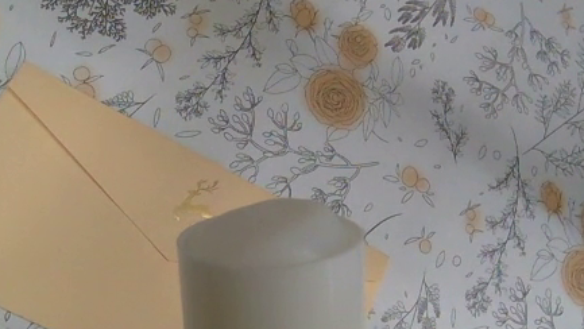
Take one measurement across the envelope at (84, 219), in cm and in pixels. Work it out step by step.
Real span ≈ 10.8 cm
Edges: (31, 319), (136, 122)
Apparent span = √((136 - 31)² + (319 - 122)²) = 223 px
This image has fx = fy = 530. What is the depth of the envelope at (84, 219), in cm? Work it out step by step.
Depth = focal length · real span / apparent span = 530 · 10.8 / 223 = 25.7 cm
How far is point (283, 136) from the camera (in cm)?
29.8
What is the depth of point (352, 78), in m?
0.321
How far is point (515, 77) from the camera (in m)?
0.362
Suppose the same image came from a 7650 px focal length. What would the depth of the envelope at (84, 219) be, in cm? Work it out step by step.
Depth = focal length · real span / apparent span = 7650 · 10.8 / 223 = 370.5 cm
